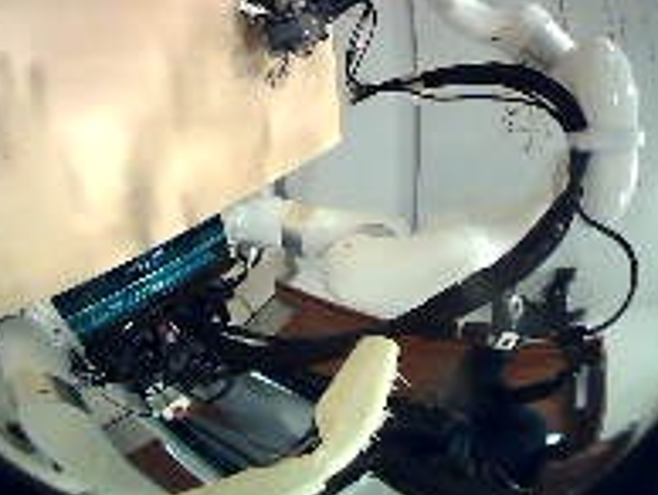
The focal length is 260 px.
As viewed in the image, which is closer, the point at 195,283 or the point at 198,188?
the point at 198,188

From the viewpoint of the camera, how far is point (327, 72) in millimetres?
558

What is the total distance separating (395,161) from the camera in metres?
1.16

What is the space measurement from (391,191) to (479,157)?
44.5 cm

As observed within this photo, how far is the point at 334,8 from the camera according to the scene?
0.29 m

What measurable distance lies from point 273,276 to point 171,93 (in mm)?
1657

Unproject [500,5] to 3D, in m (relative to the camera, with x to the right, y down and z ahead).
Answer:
(0.721, -0.798, 0.571)

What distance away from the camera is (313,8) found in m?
0.27

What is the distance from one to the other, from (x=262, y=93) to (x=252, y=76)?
4.1 centimetres

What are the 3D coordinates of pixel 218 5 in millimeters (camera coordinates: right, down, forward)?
(-169, -337, 237)

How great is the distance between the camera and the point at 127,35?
167 millimetres

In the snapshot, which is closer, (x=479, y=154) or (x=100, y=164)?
(x=100, y=164)

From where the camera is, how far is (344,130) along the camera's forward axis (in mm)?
1155

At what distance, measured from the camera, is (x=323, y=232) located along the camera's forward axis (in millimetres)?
408

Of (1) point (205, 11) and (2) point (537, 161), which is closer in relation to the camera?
(1) point (205, 11)

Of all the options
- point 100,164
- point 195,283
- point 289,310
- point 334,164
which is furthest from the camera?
point 289,310

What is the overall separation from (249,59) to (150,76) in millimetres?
187

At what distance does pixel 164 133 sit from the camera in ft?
0.89

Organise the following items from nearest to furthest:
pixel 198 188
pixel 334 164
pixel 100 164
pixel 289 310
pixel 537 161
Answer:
1. pixel 100 164
2. pixel 198 188
3. pixel 537 161
4. pixel 334 164
5. pixel 289 310

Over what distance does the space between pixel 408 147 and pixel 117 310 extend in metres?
1.16

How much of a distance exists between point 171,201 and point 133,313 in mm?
221

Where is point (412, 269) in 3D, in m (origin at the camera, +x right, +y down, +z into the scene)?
(0.091, 0.029, 0.301)

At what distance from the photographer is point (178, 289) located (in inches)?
17.73
